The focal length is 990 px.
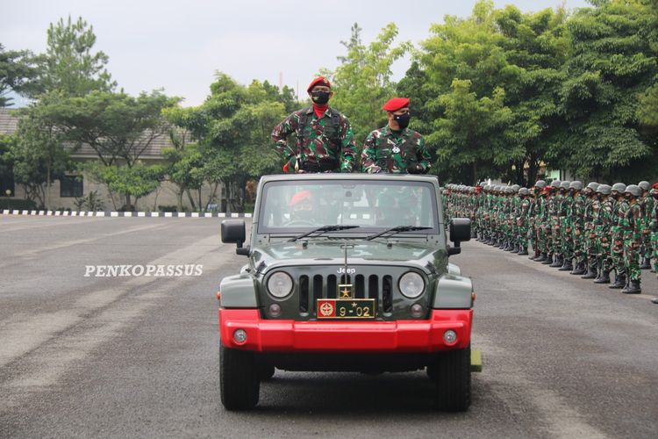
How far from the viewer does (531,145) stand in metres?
42.1

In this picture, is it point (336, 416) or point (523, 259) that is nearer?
point (336, 416)

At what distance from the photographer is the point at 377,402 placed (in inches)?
283

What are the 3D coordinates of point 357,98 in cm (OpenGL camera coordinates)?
(160, 675, -5559)

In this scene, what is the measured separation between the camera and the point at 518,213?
24891 millimetres

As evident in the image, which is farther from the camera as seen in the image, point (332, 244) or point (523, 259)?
point (523, 259)

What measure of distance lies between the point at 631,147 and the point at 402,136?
29.2 metres

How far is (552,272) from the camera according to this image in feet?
63.1

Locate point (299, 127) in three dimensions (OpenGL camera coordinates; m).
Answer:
(-0.30, 0.92, -10.01)

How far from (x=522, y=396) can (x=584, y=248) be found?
1154cm

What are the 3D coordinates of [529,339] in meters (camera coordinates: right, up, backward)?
(2.06, -1.23, -10.20)

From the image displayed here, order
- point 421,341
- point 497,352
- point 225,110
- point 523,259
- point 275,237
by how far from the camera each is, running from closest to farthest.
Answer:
point 421,341, point 275,237, point 497,352, point 523,259, point 225,110

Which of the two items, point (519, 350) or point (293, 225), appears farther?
point (519, 350)

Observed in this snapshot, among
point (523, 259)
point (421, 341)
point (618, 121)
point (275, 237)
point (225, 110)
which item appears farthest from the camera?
point (225, 110)

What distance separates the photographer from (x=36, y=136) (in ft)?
182

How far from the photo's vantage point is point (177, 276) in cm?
1717

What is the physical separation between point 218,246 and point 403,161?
1487 centimetres

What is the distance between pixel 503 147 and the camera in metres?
41.8

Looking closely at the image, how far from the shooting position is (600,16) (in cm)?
4016

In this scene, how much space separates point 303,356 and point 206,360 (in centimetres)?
255

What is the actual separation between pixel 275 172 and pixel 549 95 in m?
16.8

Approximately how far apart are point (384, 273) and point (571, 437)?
5.12 feet

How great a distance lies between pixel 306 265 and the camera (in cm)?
659
